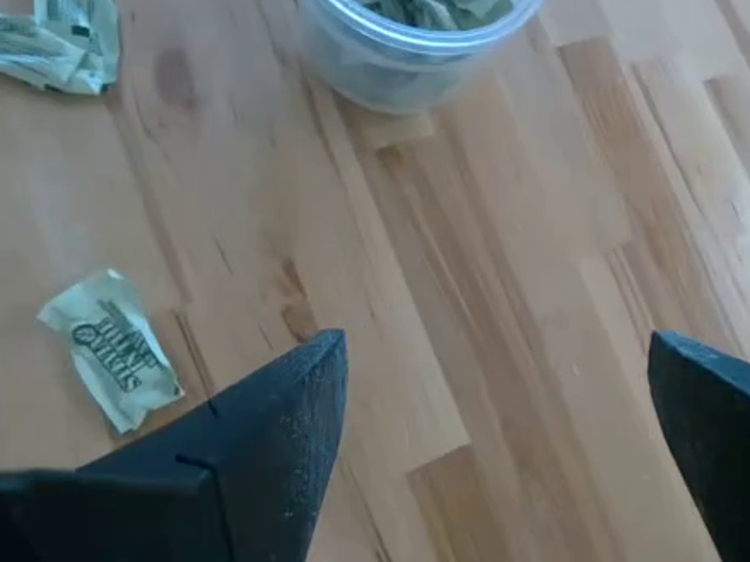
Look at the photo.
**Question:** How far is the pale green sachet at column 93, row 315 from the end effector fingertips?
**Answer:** 187 millimeters

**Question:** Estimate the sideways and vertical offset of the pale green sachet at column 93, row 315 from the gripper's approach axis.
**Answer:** left by 153 millimeters, then down by 42 millimeters

